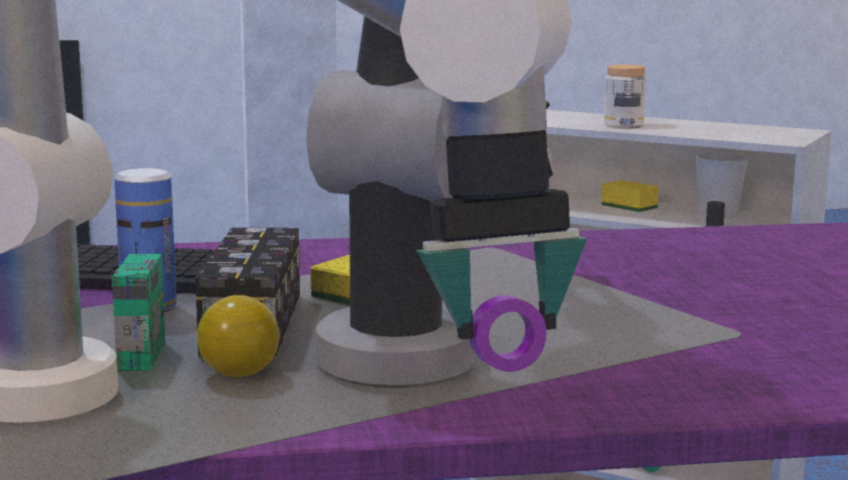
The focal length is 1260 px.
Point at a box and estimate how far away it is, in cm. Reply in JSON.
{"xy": [138, 312], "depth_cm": 103.1}
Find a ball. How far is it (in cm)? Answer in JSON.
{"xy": [238, 336], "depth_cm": 99.4}
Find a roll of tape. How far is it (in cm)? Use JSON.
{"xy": [529, 343], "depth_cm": 84.8}
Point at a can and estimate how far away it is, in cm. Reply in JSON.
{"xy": [147, 221], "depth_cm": 117.6}
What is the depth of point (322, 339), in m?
1.031
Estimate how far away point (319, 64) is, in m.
3.316
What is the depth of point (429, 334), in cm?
103.0
